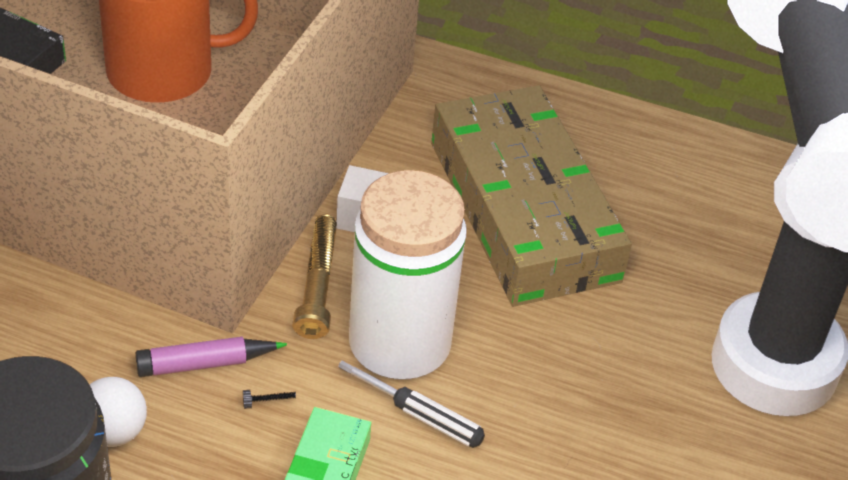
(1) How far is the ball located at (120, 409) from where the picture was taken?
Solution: Approximately 952 mm.
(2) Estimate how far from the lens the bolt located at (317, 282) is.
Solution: About 1058 mm from the camera.
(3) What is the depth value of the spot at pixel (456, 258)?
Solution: About 964 mm from the camera.
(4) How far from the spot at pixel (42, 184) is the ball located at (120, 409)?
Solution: 168 mm or so.
